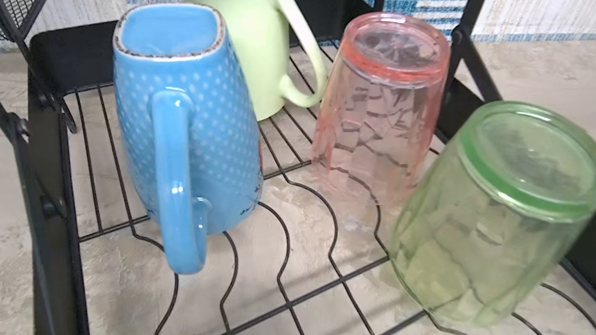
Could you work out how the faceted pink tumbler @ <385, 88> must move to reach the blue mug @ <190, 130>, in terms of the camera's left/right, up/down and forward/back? 9.3 cm left; 2.6 cm down; 2.9 cm back.
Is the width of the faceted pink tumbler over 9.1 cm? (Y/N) N.
